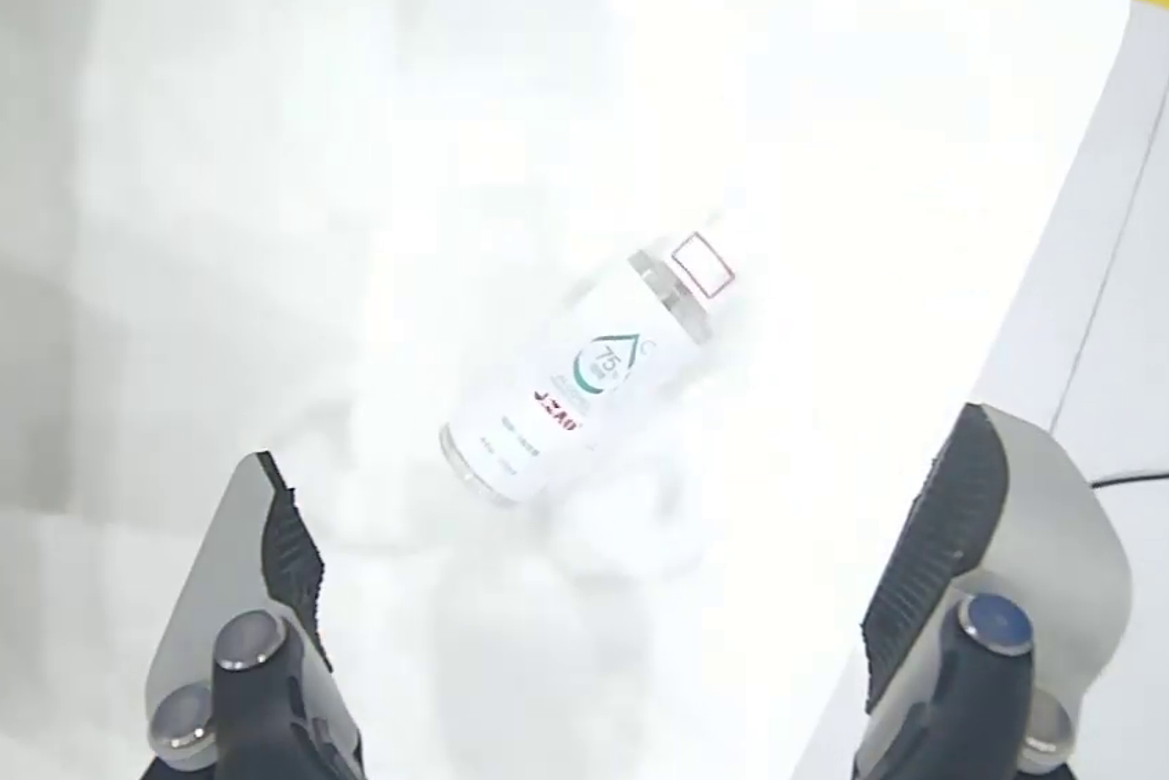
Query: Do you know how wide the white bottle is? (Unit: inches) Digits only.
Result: 1.4
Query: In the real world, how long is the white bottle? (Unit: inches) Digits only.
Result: 4.3
